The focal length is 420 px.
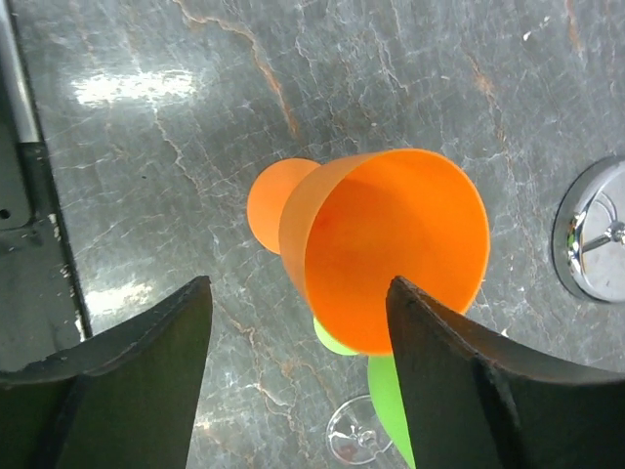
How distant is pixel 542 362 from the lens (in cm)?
7.6

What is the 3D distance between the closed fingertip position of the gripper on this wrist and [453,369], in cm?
7.6

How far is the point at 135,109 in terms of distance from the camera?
27.8cm

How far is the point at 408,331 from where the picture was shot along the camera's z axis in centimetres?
11.4

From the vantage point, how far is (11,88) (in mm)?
253

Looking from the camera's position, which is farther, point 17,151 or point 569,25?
point 569,25

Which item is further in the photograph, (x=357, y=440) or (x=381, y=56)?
(x=357, y=440)

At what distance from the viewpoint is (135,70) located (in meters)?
0.274

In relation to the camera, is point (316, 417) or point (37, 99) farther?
point (316, 417)

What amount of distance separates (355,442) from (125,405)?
352mm

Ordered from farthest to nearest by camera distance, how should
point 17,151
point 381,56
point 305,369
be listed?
point 305,369
point 381,56
point 17,151

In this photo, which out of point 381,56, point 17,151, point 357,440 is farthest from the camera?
point 357,440

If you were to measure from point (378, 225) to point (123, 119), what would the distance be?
18.3 centimetres

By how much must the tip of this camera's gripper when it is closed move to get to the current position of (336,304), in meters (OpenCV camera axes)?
(0.016, 0.017, 0.057)

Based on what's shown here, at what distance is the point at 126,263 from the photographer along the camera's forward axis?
29.4 centimetres

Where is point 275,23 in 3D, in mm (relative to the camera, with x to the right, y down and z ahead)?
(-26, -148, 295)

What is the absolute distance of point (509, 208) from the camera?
38.4 cm

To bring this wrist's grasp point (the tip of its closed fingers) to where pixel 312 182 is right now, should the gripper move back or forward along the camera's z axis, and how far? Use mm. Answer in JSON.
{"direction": "forward", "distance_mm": 43}

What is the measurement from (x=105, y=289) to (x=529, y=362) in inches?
11.23

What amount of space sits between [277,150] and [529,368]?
0.264m

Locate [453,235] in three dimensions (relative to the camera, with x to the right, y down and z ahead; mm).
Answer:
(63, 1, 191)

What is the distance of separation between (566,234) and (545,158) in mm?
74

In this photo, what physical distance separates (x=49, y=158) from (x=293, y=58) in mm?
179

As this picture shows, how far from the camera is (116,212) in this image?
286mm

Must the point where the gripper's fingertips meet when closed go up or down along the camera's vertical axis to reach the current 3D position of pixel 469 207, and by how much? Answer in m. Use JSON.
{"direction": "up", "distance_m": 0.029}

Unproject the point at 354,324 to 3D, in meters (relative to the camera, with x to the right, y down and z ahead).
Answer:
(0.019, 0.041, 0.192)

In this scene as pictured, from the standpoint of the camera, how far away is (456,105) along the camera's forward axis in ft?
1.146
